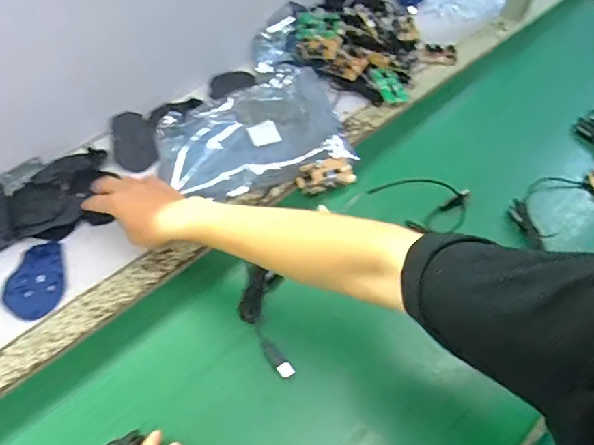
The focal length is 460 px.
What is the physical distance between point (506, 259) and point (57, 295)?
0.51 meters

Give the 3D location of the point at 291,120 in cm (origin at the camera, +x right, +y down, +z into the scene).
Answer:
(-1.0, -16.8, 76.0)

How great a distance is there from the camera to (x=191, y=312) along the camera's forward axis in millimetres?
617

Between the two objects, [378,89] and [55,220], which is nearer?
[55,220]

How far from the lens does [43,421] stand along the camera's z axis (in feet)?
1.82

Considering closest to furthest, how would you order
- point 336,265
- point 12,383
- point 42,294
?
1. point 336,265
2. point 12,383
3. point 42,294

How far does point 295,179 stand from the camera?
66.4 cm

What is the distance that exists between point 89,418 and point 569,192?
2.341 feet

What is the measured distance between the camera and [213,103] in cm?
77.0

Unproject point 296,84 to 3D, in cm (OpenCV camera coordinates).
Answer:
(-0.1, -23.4, 78.5)

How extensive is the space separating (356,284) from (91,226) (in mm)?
402

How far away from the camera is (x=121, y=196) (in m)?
0.56

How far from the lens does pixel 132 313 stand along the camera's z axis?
0.61 metres

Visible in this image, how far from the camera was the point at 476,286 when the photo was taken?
32.3 cm

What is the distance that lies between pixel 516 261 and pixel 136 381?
1.603 feet

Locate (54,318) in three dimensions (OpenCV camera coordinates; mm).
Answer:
(-288, 114, 546)

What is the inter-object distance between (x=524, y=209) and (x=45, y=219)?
0.66 meters

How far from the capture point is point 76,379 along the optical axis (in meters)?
0.58

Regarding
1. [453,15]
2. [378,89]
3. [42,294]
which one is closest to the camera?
[42,294]

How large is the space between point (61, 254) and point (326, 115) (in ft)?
1.45

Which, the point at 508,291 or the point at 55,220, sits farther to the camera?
the point at 55,220

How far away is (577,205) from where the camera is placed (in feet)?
2.14

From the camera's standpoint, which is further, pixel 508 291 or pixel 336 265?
pixel 336 265
